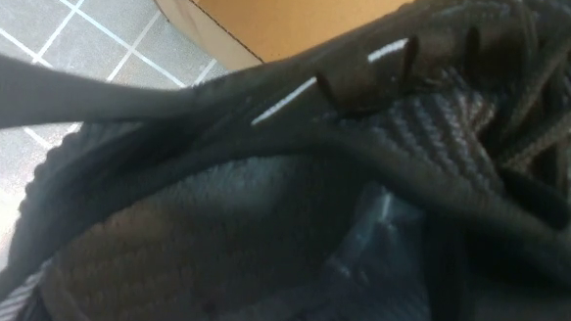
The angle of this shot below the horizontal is 87 degrees.
